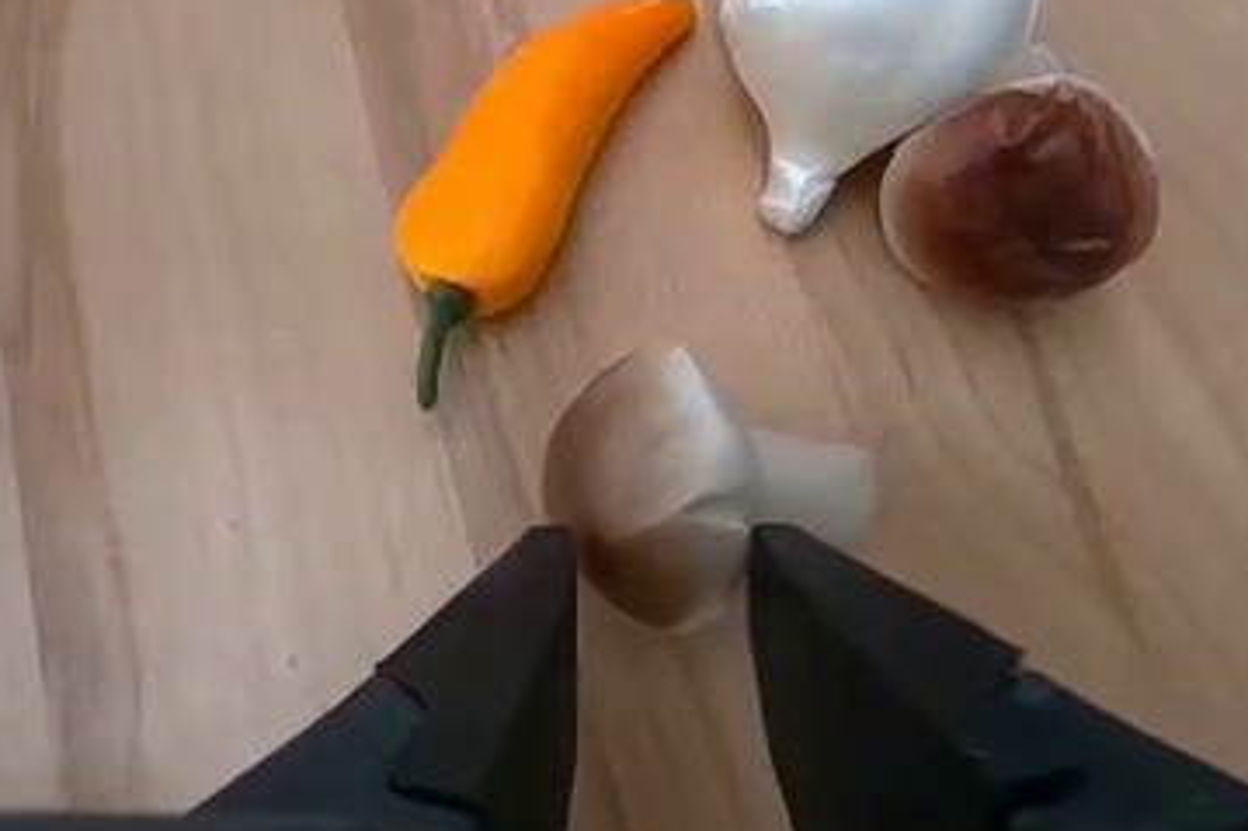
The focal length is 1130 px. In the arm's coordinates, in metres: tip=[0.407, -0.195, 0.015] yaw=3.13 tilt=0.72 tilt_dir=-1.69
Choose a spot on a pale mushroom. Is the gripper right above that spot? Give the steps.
Pale mushroom: at (662, 481)
Spot straight below the gripper: (662, 598)
Gap right in the image ≈ 0.000 m
Gap up in the image ≈ 0.011 m
Image right, in the arm's axes = (cos(yaw), sin(yaw)) = (cos(3.13), sin(3.13)) = (-1.000, 0.012)
Image up, in the arm's axes = (-sin(yaw), cos(yaw)) = (-0.012, -1.000)
Move = gap right × image right + gap up × image up = 0.000 × (-1.000, 0.012) + 0.011 × (-0.012, -1.000) = (0.000, -0.011) m
New position = tip + move = (0.407, -0.195) + (0.000, -0.011) = (0.407, -0.206) m
Distance to move = √(0.000² + (-0.011)²) = 0.011 m
Lined up (within 0.02 m)? 0.011 < 0.02, so yes
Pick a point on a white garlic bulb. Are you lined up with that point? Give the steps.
White garlic bulb: at (863, 1)
Spot straight below the gripper: (662, 598)
Gap right in the image ≈ 0.020 m
Gap up in the image ≈ 0.059 m
Image right, in the arm's axes = (cos(yaw), sin(yaw)) = (cos(3.13), sin(3.13)) = (-1.000, 0.012)
Image up, in the arm's axes = (-sin(yaw), cos(yaw)) = (-0.012, -1.000)
Move = gap right × image right + gap up × image up = 0.020 × (-1.000, 0.012) + 0.059 × (-0.012, -1.000) = (-0.021, -0.059) m
New position = tip + move = (0.407, -0.195) + (-0.021, -0.059) = (0.386, -0.254) m
Distance to move = √((-0.021)² + (-0.059)²) = 0.063 m
Lined up (within 0.02 m)? 0.063 ≥ 0.02, so no
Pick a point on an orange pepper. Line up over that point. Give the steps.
Orange pepper: at (523, 130)
Spot straight below the gripper: (662, 598)
Gap right in the image ≈ -0.014 m
Gap up in the image ≈ 0.054 m
Image right, in the arm's axes = (cos(yaw), sin(yaw)) = (cos(3.13), sin(3.13)) = (-1.000, 0.012)
Image up, in the arm's axes = (-sin(yaw), cos(yaw)) = (-0.012, -1.000)
Move = gap right × image right + gap up × image up = -0.014 × (-1.000, 0.012) + 0.054 × (-0.012, -1.000) = (0.013, -0.054) m
New position = tip + move = (0.407, -0.195) + (0.013, -0.054) = (0.420, -0.249) m
Distance to move = √(0.013² + (-0.054)²) = 0.056 m
Lined up before moving (within 0.02 m)? 0.056 ≥ 0.02, so no
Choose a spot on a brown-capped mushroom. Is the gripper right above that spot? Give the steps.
Brown-capped mushroom: at (1020, 186)
Spot straight below the gripper: (662, 598)
Gap right in the image ≈ 0.039 m
Gap up in the image ≈ 0.042 m
Image right, in the arm's axes = (cos(yaw), sin(yaw)) = (cos(3.13), sin(3.13)) = (-1.000, 0.012)
Image up, in the arm's axes = (-sin(yaw), cos(yaw)) = (-0.012, -1.000)
Move = gap right × image right + gap up × image up = 0.039 × (-1.000, 0.012) + 0.042 × (-0.012, -1.000) = (-0.040, -0.042) m
New position = tip + move = (0.407, -0.195) + (-0.040, -0.042) = (0.367, -0.237) m
Distance to move = √((-0.040)² + (-0.042)²) = 0.058 m
Lined up (within 0.02 m)? 0.058 ≥ 0.02, so no
